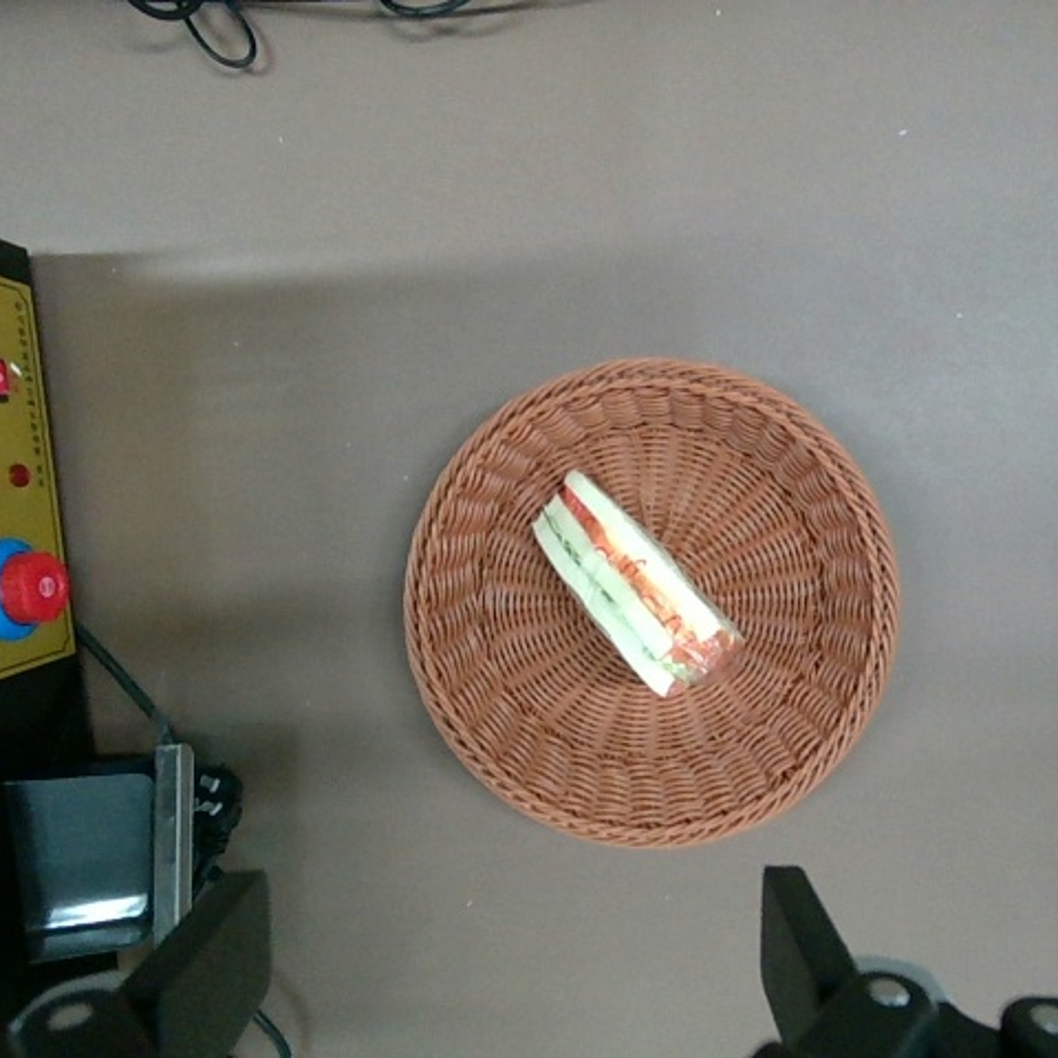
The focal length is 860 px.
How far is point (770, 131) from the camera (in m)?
0.538
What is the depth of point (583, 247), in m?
0.543
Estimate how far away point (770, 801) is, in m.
0.519
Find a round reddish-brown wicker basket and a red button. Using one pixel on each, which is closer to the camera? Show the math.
Round reddish-brown wicker basket: at (477, 708), depth ~ 53.1 cm
Red button: at (5, 591), depth ~ 47.1 cm
Depths: 47.1 < 53.1
Closer to the camera: red button
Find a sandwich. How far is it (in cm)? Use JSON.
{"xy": [633, 583], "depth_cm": 46.5}
